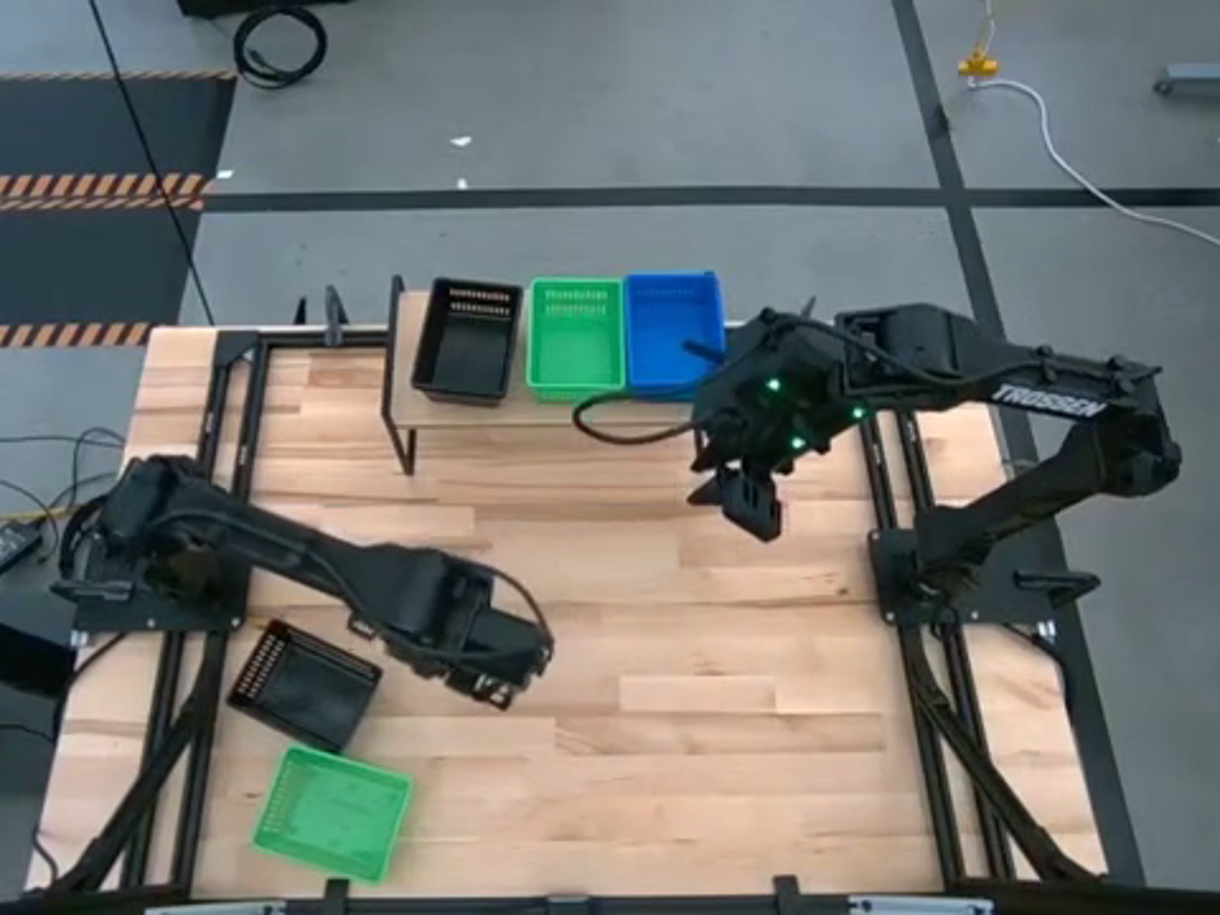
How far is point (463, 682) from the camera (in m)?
0.798
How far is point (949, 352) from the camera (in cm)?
58.8
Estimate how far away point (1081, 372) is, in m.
0.618
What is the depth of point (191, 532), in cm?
61.8
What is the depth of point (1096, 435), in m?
0.709
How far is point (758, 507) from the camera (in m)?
0.671
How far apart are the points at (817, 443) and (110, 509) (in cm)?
58.8
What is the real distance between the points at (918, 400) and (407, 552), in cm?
40.0
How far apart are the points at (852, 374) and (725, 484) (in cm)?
14.1
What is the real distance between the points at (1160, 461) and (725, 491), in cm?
34.5
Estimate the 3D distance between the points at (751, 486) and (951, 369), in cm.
17.8
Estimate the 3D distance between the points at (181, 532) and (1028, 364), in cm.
65.4
